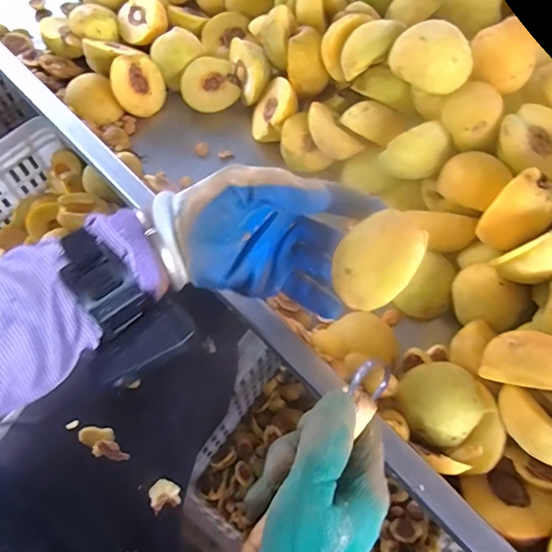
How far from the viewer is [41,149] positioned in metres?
0.732

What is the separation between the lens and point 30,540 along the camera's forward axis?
38.3cm

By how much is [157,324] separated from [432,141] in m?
0.283

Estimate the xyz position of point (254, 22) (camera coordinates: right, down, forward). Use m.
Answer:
(-0.027, -0.313, 0.578)

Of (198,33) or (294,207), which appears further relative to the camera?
(198,33)

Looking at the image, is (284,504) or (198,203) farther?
(198,203)

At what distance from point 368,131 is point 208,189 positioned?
0.217 metres

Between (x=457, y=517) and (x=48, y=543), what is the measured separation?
1.063 ft

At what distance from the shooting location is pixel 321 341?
39.1cm

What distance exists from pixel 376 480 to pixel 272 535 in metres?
0.062

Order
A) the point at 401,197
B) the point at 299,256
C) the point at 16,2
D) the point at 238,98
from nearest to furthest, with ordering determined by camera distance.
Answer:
the point at 299,256, the point at 401,197, the point at 238,98, the point at 16,2

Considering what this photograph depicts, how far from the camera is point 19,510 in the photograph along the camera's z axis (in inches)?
15.16

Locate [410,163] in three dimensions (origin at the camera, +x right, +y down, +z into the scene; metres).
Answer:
(0.122, -0.102, 0.425)

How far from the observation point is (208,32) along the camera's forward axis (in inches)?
22.46

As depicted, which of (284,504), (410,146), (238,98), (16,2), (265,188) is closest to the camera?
(284,504)

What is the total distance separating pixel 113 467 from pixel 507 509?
322 mm

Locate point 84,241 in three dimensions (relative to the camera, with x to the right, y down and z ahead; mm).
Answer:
(-121, -22, 297)

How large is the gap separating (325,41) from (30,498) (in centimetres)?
50.3

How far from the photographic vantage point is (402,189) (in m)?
0.470

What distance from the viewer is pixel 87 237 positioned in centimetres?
29.7

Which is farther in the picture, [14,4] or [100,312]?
[14,4]

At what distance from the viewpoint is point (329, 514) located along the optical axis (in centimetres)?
23.1

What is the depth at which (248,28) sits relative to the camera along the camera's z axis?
0.580 meters
